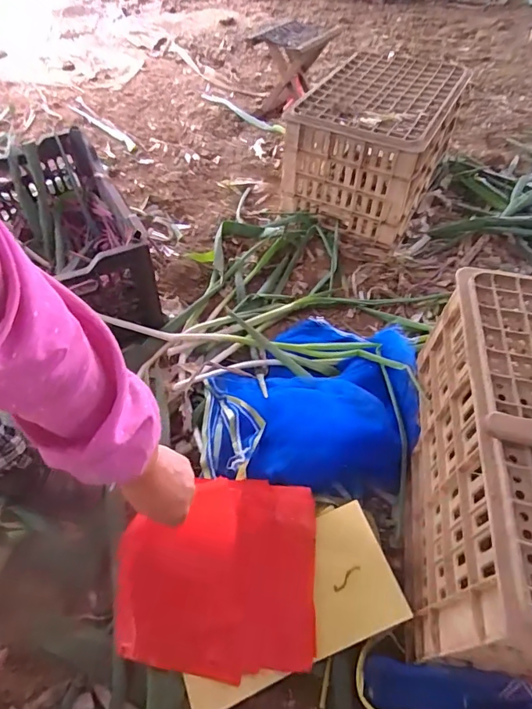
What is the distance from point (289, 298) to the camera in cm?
103.0

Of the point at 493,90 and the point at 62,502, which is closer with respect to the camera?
the point at 62,502

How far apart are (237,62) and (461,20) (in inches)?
42.36

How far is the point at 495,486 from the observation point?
1.578ft

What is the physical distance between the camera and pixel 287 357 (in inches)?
36.09

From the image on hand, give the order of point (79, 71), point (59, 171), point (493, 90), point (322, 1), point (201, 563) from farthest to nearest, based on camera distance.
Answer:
point (322, 1) → point (79, 71) → point (493, 90) → point (59, 171) → point (201, 563)

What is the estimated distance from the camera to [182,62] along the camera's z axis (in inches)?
74.53

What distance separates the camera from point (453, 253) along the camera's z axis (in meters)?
1.12

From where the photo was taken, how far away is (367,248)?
44.73 inches

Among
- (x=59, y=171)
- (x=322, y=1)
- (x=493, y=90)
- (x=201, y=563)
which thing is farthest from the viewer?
(x=322, y=1)

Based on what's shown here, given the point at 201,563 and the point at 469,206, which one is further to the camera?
the point at 469,206

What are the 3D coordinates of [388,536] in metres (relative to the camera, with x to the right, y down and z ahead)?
(0.192, 0.284, 0.721)

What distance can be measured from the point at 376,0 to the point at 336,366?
2068 mm

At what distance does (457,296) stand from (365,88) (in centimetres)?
73.8

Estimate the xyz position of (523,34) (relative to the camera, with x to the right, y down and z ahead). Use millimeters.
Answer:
(1072, -1337, 1804)

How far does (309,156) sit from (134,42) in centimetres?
165.2

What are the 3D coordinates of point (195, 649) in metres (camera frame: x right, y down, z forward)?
(-0.095, 0.396, 0.624)

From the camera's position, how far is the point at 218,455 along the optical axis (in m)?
0.75

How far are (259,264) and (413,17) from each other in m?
1.77

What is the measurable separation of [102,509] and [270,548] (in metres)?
0.28

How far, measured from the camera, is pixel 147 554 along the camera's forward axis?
65.2 centimetres

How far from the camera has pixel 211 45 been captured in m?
1.99

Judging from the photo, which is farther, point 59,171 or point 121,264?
point 59,171
